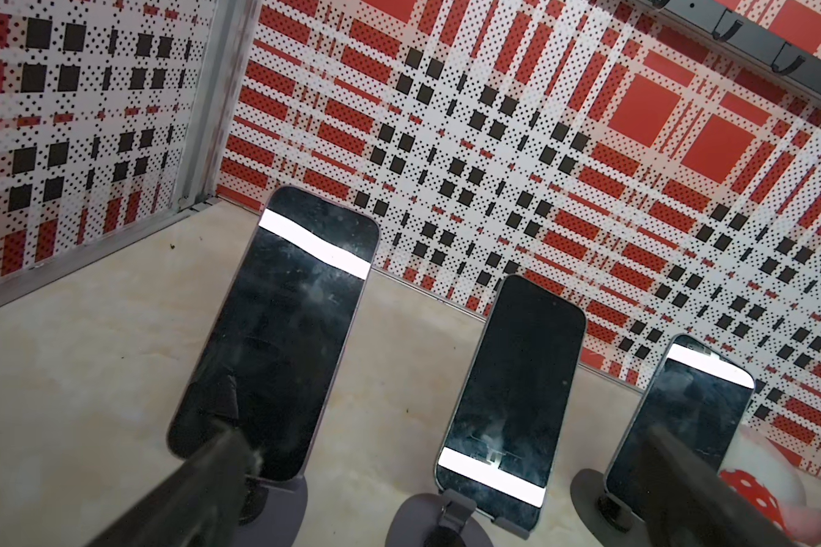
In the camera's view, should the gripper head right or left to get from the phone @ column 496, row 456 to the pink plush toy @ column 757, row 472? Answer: Right.
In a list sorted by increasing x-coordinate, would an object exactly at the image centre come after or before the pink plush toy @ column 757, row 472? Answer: Before.
